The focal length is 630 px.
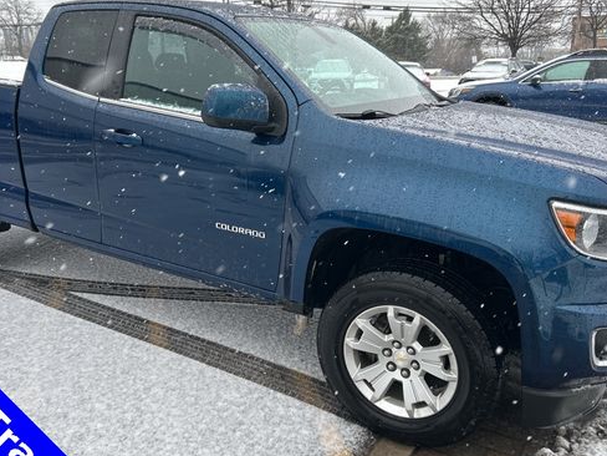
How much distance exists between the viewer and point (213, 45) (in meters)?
3.10

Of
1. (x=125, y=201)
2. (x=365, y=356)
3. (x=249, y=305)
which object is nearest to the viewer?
(x=365, y=356)

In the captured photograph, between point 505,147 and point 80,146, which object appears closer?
point 505,147

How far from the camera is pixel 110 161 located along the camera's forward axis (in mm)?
3327

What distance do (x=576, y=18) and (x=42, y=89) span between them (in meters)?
45.1

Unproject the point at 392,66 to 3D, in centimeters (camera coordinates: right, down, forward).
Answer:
(54, -97, 385)

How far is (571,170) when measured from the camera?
2347 mm

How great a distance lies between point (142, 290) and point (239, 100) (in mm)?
2032

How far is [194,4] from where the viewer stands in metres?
3.28

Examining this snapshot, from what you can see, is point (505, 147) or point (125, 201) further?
point (125, 201)

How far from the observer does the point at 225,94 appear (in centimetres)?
269

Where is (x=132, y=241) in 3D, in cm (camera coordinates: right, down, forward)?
(-93, 7, 342)

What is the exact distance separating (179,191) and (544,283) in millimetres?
1725

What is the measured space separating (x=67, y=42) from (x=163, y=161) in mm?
1122

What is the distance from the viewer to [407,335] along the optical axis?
264 centimetres

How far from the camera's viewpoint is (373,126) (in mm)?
2683

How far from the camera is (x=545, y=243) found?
7.51ft

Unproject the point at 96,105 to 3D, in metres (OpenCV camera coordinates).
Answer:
(-1.12, -0.66, 3.38)

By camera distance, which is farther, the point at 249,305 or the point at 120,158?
the point at 249,305

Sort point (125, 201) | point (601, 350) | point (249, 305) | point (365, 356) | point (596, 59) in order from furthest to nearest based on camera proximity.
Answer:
point (596, 59)
point (249, 305)
point (125, 201)
point (365, 356)
point (601, 350)

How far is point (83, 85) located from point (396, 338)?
2.20 metres

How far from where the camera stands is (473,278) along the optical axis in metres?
2.77

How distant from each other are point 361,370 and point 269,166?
988mm
